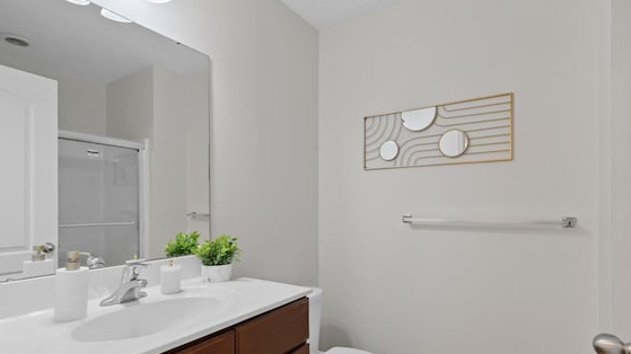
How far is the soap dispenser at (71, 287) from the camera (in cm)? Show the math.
Edges: (72, 251), (69, 321)
Real span ≈ 19.6 cm
Span in the image = √((72 − 69)² + (321 − 251)²) = 70 px
Focal length ≈ 330 px
Depth = focal length × real span / span in the image = 330 × 19.6 / 70 = 92.4 cm
